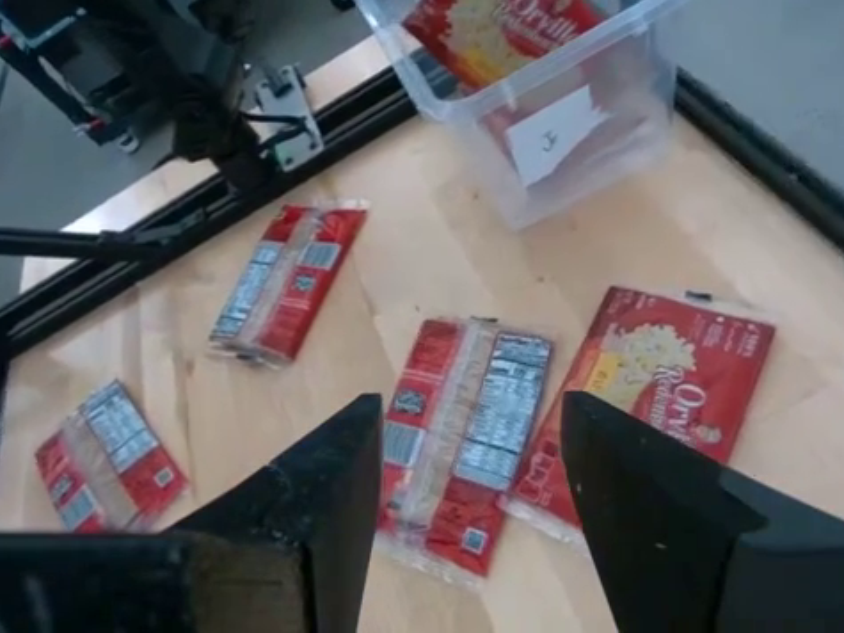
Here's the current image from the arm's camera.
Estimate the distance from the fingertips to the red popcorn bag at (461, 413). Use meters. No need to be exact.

About 0.29 metres from the red popcorn bag at (461, 413).

